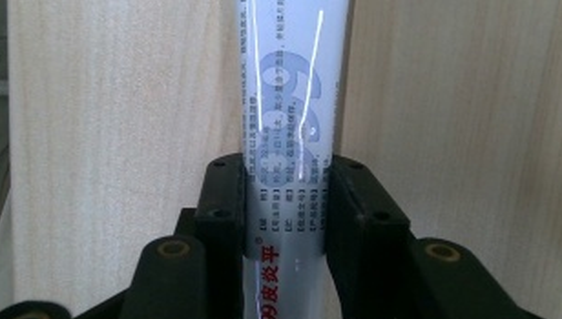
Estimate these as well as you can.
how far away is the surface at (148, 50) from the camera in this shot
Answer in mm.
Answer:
Approx. 108mm
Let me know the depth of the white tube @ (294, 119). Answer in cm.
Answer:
Approx. 8.3cm
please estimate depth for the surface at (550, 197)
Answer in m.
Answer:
Approx. 0.121m
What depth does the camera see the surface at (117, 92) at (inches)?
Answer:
Approx. 4.3in
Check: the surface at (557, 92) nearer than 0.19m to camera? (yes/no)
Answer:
Yes
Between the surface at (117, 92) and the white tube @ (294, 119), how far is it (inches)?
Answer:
Approx. 2.2in
